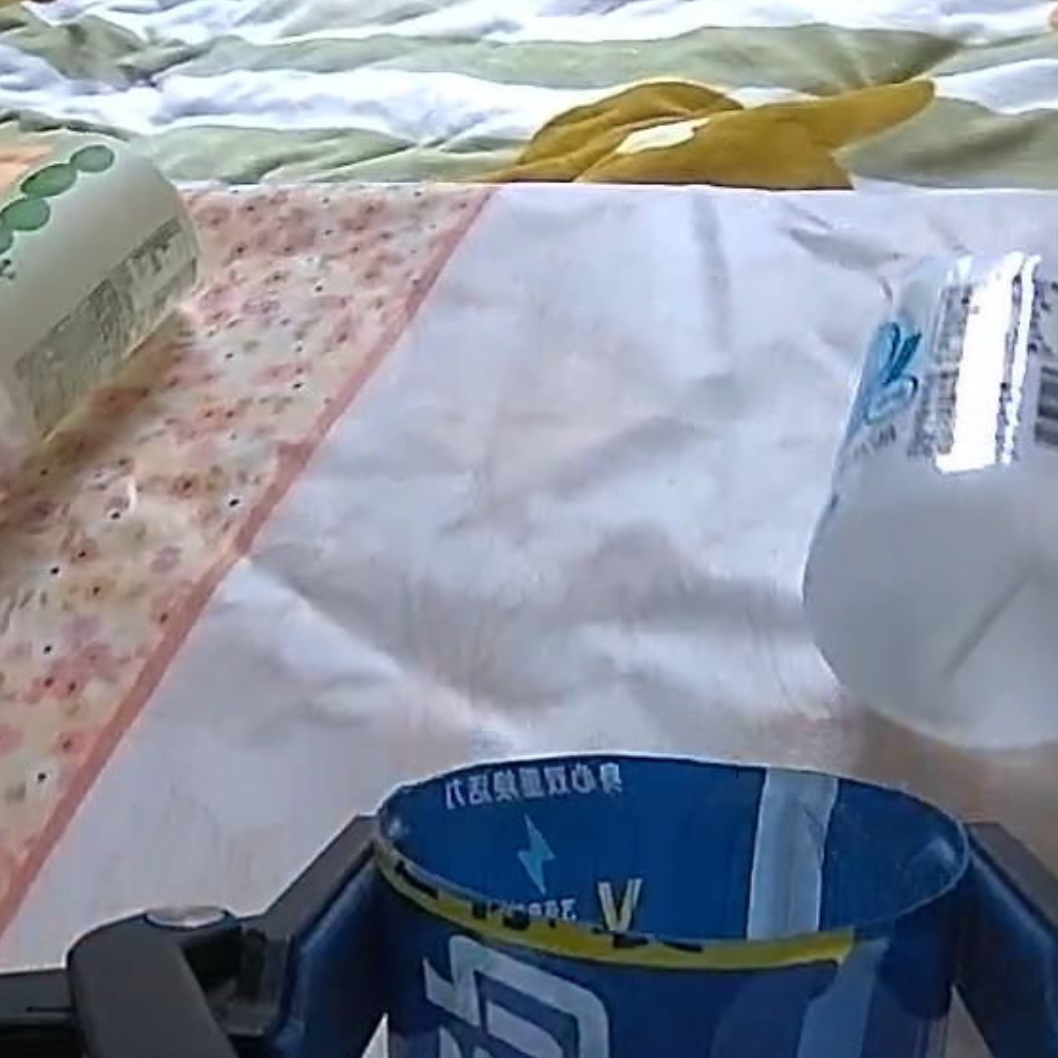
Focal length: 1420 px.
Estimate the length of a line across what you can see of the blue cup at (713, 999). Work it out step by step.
Actual size ≈ 4.7 cm
Endpoints: (392, 999), (948, 999)
Size in pixels = 948 − 392 = 556 px
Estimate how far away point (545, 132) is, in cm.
86.3
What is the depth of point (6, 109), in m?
1.057
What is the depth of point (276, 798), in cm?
26.2
